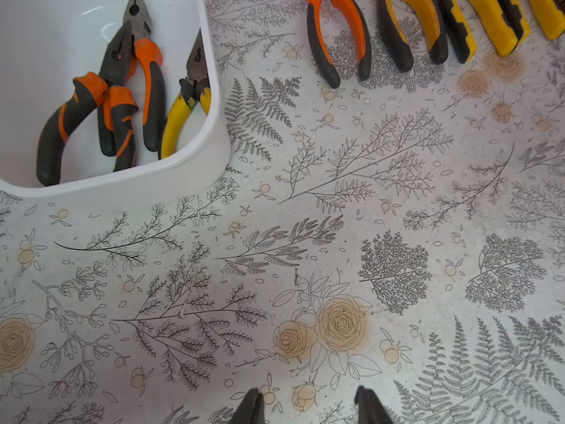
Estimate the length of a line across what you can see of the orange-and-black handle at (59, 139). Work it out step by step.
Physical size ~ 9.1 cm
Edges: (38, 178), (96, 74)
Apparent size = sqrt((96 - 38)**2 + (178 - 74)**2) = 119 px
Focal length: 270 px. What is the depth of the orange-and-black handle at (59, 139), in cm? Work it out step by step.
Depth = focal length * physical size / apparent size = 270 * 9.1 / 119 = 20.6 cm
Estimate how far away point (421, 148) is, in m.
0.234
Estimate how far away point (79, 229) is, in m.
0.220
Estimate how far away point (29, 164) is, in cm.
19.2
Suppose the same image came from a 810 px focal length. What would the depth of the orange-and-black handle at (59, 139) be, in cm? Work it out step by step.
Depth = focal length * physical size / apparent size = 810 * 9.1 / 119 = 61.9 cm
